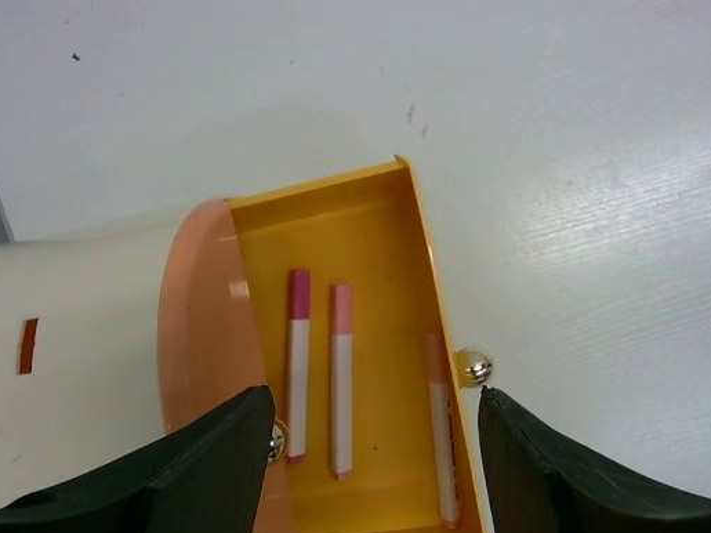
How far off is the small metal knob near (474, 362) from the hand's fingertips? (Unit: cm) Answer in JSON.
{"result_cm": 14.6}
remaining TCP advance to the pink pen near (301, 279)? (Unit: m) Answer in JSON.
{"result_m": 0.152}
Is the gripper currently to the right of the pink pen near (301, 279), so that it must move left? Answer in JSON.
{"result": true}
